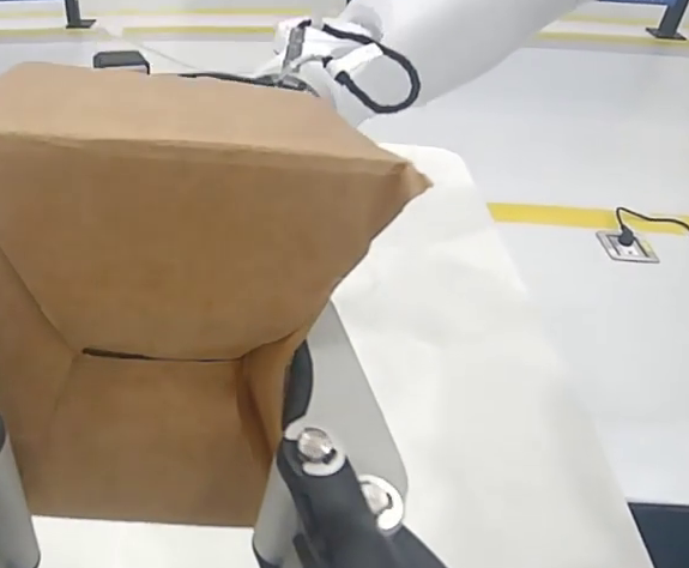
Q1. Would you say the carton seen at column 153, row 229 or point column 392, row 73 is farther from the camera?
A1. point column 392, row 73

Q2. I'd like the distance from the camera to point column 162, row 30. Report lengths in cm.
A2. 282.5

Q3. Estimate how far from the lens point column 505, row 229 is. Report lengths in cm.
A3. 181.4

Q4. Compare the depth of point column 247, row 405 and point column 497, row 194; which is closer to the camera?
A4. point column 247, row 405

